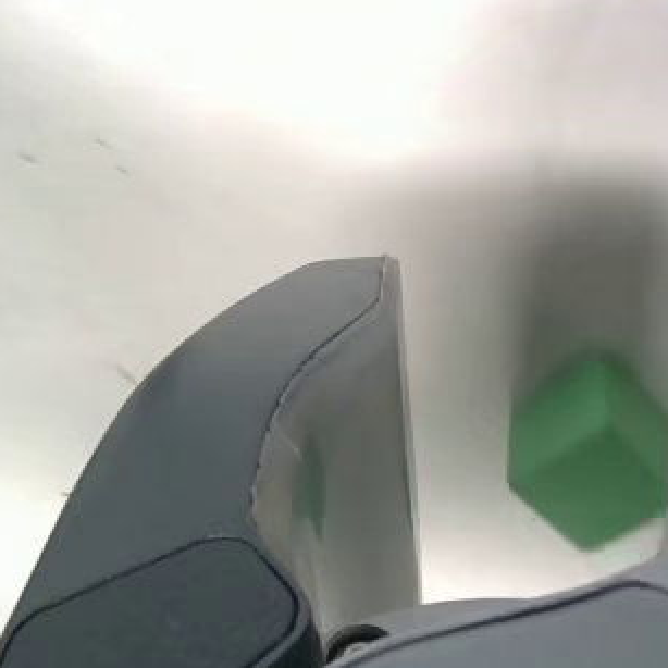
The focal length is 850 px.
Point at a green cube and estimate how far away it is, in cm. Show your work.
Position in the image: (592, 436)
Edges: (537, 387), (644, 519)
Span in the image = √((644 − 537)² + (519 − 387)²) = 170 px
Physical span ≈ 5.4 cm
Distance from the camera = focal length × physical span ÷ span in the image = 850 × 5.4 ÷ 170 = 27.0 cm
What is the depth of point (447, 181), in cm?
25.0
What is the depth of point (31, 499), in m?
0.364
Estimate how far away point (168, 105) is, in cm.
25.0
